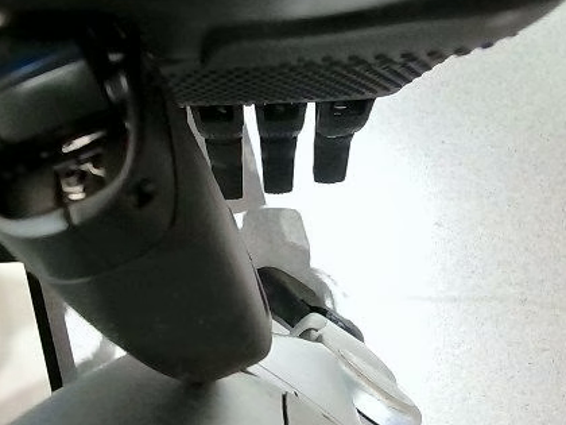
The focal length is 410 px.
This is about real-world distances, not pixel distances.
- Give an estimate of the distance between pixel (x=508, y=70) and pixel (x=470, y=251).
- approximately 25.9 cm
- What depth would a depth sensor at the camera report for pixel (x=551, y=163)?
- approximately 61.3 cm
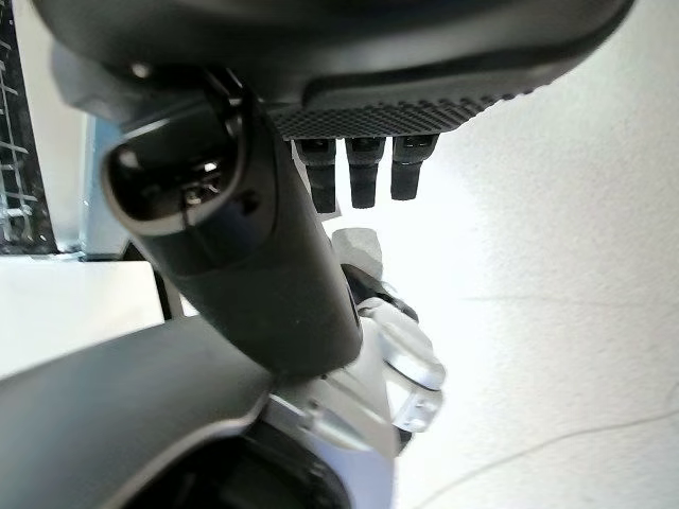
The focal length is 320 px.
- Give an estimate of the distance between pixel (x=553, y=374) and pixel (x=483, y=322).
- approximately 14.5 cm
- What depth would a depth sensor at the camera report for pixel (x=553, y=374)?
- approximately 57.0 cm
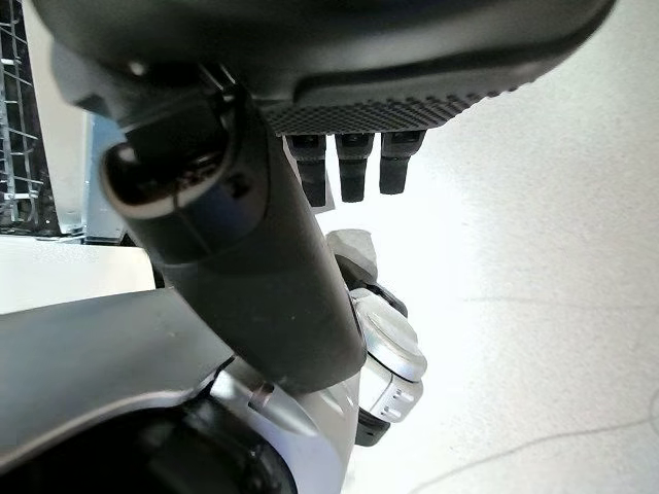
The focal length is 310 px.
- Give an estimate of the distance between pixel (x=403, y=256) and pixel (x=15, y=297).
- approximately 58.3 cm
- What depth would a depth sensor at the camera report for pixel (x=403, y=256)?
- approximately 61.2 cm
